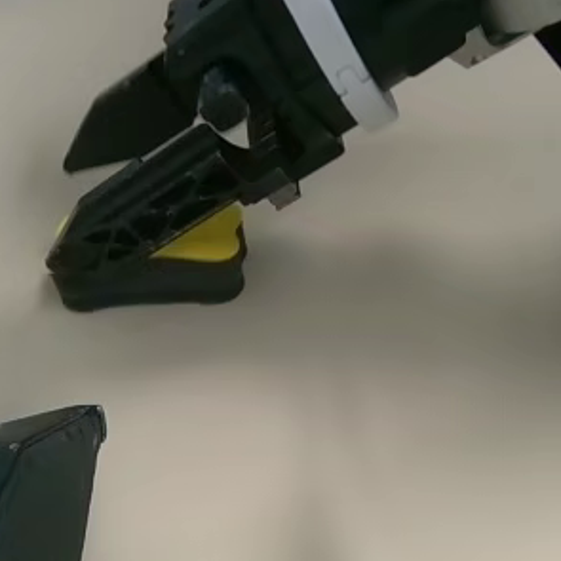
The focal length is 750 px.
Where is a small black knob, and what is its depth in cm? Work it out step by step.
Location: (221, 99)
Edge pixels: (202, 83), (241, 122)
Size in pixels = √((241 − 202)² + (122 − 83)²) = 55 px
Physical size ≈ 1.6 cm
Distance = focal length × physical size / size in pixels = 750 × 1.6 / 55 = 21.8 cm
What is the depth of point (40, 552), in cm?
7.7
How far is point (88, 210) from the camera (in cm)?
24.3
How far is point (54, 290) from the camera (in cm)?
27.7
